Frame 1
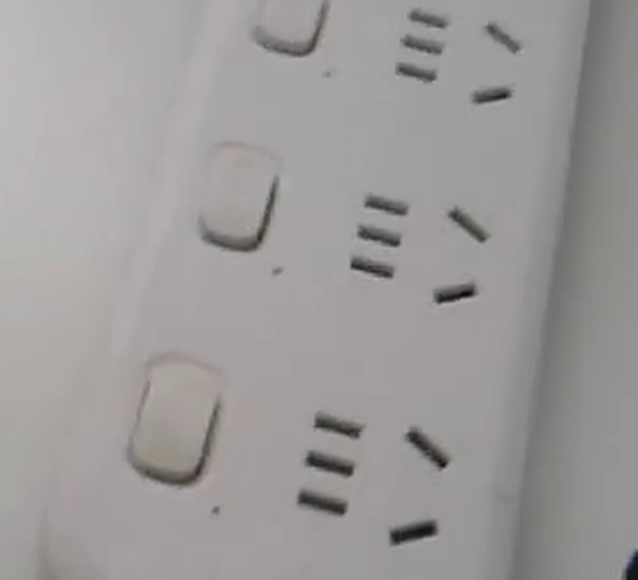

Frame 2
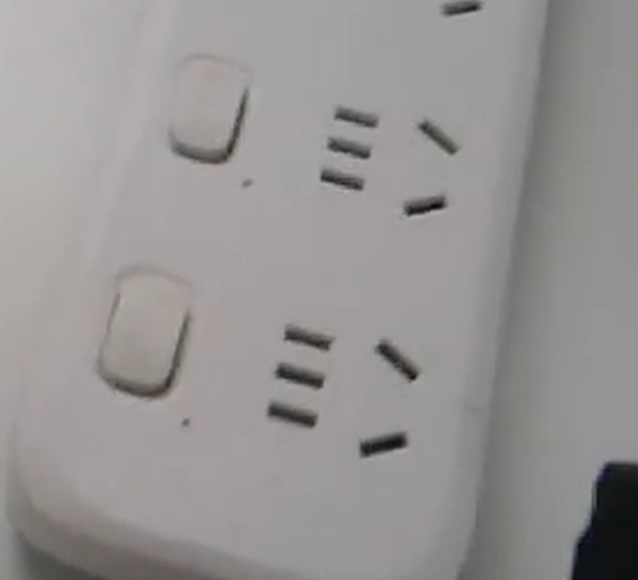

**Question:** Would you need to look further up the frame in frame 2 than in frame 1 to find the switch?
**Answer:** yes

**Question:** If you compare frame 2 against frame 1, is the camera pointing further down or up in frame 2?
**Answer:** down

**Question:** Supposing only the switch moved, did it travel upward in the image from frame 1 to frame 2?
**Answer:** yes

